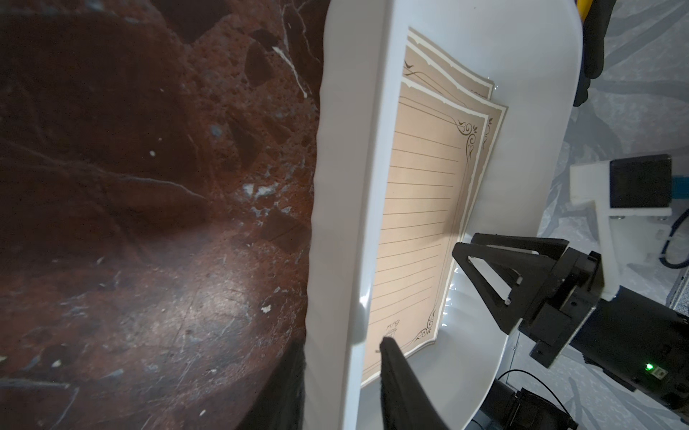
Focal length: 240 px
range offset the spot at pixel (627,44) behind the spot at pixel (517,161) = 22cm
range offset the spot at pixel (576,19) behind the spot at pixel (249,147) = 5cm
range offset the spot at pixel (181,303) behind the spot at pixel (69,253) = 3cm
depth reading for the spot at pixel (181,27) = 10cm
